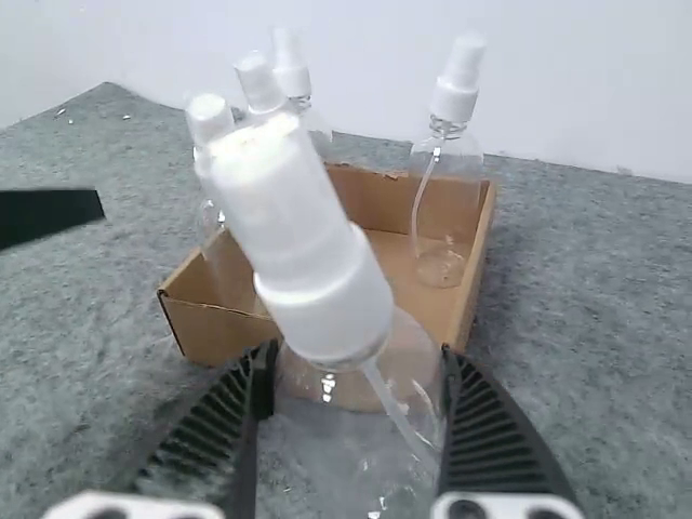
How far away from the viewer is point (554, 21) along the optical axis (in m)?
0.371

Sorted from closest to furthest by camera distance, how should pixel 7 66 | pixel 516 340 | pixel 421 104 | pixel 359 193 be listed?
1. pixel 516 340
2. pixel 359 193
3. pixel 421 104
4. pixel 7 66

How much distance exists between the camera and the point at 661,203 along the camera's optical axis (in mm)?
369

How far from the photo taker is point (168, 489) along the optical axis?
0.260 feet

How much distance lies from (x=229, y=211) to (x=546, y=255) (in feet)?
0.942

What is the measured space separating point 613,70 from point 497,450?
0.376m

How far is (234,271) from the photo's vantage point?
24.5 centimetres

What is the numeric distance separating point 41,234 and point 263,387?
4.46 inches

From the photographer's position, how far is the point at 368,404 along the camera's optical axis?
0.110 meters

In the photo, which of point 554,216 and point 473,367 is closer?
point 473,367

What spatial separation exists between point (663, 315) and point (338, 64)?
353mm

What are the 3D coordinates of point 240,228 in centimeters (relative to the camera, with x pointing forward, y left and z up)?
(8.7, 2.1, 0.6)

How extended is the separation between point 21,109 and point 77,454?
759 mm

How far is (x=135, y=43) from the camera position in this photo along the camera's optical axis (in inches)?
23.22

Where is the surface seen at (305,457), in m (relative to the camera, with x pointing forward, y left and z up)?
(0.119, 0.012, -0.048)

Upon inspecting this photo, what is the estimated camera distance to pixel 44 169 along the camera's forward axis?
494mm

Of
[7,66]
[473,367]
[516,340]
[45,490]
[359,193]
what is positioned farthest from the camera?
[7,66]

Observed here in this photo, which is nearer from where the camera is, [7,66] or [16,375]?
[16,375]

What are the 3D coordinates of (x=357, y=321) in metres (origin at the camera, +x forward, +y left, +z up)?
(0.100, 0.000, -0.013)

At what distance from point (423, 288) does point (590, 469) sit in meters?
0.137

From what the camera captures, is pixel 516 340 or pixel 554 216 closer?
pixel 516 340

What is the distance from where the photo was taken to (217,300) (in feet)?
0.934

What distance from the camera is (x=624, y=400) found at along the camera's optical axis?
0.240 meters
